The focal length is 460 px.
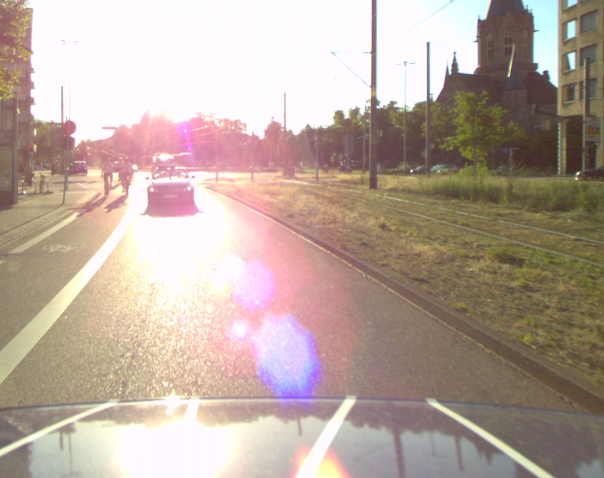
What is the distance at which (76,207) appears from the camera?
15.5 meters

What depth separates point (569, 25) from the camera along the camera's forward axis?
57202 mm

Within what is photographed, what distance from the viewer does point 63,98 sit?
171ft

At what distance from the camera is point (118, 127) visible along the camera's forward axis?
5618cm

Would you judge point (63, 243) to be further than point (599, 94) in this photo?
No

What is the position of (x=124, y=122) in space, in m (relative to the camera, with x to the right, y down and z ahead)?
(-23.94, -15.20, 56.55)

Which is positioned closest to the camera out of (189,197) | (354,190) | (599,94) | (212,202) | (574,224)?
(574,224)

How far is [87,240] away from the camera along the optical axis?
9.57 meters

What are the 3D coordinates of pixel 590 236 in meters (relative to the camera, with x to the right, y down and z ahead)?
(5.56, -0.19, 11.07)

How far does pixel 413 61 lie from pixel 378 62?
134ft

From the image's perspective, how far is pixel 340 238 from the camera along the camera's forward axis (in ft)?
31.6

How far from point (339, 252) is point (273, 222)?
399cm

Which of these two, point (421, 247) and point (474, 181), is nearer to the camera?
point (421, 247)

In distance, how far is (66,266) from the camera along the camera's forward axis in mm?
7198

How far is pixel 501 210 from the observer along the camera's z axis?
595 inches

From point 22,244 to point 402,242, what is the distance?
7.84 m

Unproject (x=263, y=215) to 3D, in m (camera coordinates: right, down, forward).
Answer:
(-1.24, -0.66, 13.14)

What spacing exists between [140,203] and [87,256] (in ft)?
33.6

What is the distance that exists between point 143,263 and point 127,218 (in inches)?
248

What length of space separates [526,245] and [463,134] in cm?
1548

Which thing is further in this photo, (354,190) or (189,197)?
(354,190)

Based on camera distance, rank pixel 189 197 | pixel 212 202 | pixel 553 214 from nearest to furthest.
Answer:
pixel 553 214
pixel 189 197
pixel 212 202

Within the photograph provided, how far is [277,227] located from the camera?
1147cm
